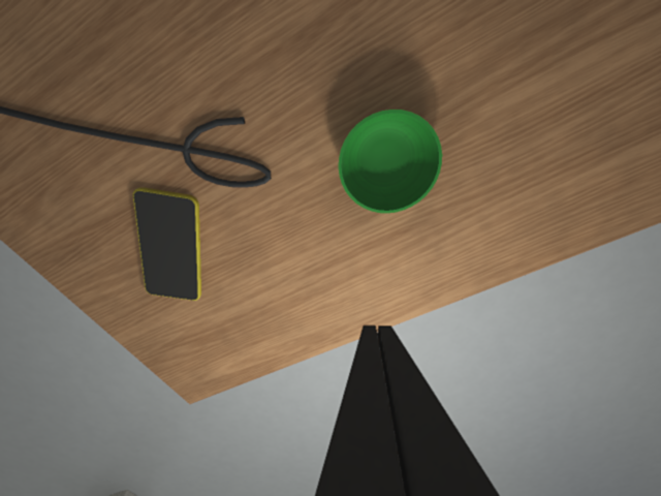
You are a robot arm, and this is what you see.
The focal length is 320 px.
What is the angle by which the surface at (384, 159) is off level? 0°
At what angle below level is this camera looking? 61°
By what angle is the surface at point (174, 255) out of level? 0°
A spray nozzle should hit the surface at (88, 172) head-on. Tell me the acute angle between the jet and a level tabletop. 90°
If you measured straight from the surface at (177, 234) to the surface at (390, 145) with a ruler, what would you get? 10.1 inches
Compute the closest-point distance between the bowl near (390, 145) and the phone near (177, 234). 6.3 inches
